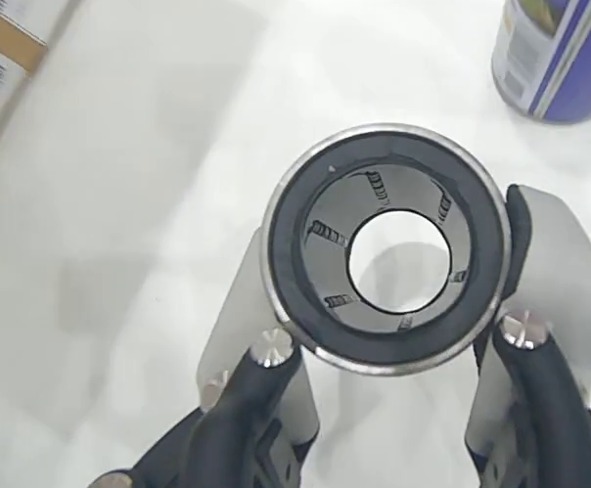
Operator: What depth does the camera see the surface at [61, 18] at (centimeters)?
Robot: around 28.4 cm
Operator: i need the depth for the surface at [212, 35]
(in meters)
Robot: around 0.256 m
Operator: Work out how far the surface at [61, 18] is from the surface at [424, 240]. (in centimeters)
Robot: around 23.7 cm
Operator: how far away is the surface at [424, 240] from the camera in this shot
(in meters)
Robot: around 0.208 m
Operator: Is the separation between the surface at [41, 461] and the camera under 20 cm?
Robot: no
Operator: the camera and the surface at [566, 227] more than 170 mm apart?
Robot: no
